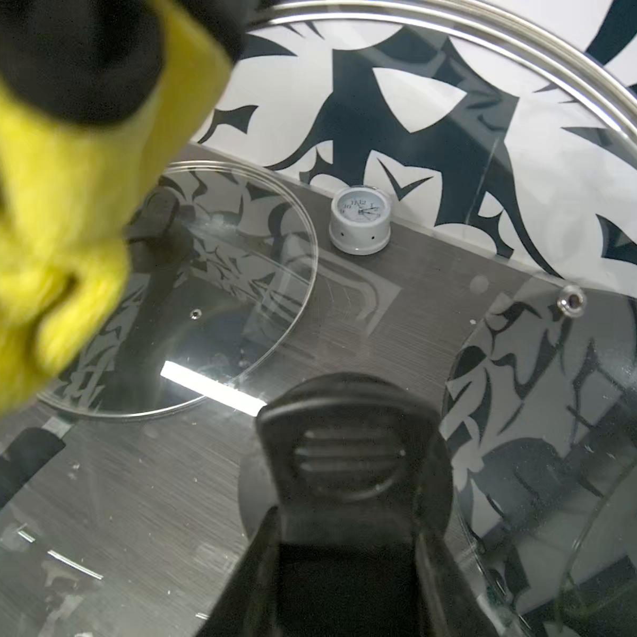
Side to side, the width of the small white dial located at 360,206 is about 0.077 m.
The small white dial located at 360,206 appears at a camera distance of 0.484 m.
